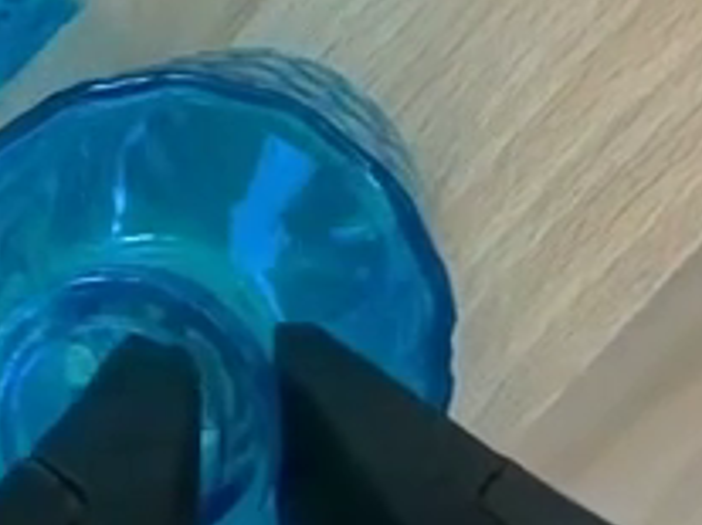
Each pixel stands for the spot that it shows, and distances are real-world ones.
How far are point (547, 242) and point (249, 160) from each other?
0.10 meters

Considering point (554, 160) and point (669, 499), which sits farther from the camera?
point (669, 499)

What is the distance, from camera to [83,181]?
0.11 meters

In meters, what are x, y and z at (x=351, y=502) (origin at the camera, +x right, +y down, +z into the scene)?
(0.000, 0.016, 0.078)

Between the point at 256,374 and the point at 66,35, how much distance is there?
0.12m

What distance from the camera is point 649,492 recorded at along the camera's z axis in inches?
10.20

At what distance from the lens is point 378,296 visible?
0.12 meters

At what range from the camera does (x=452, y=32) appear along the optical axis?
19.6cm

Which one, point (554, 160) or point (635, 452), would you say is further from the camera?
point (635, 452)

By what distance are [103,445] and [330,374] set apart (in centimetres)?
2.3

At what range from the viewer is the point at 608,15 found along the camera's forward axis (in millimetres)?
195

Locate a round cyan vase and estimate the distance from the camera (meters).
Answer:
(174, 255), 0.107 meters

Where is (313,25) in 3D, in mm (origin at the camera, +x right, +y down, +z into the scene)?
(-7, -42, 196)

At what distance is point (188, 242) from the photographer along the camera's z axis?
109mm

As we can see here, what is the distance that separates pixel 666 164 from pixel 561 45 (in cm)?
2.7

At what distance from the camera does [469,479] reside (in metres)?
0.08

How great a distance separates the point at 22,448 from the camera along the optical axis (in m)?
0.10

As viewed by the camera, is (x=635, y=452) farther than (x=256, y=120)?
Yes
